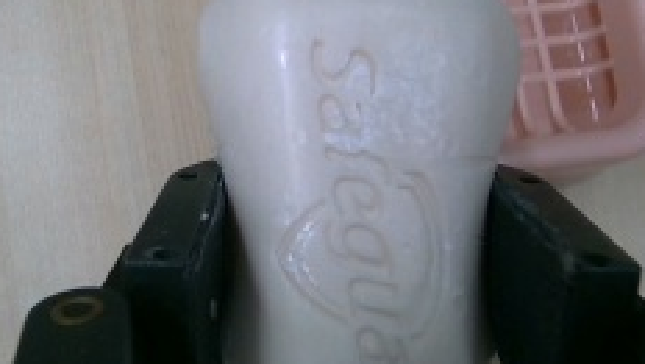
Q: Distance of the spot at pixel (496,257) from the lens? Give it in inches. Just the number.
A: 3
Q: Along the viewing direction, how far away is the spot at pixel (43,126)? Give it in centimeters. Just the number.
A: 17
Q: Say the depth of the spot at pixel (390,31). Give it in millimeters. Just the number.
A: 73
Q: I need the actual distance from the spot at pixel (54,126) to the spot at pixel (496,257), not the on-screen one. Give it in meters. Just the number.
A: 0.13
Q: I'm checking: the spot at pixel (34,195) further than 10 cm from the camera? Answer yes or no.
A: yes
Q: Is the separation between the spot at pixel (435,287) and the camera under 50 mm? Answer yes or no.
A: no
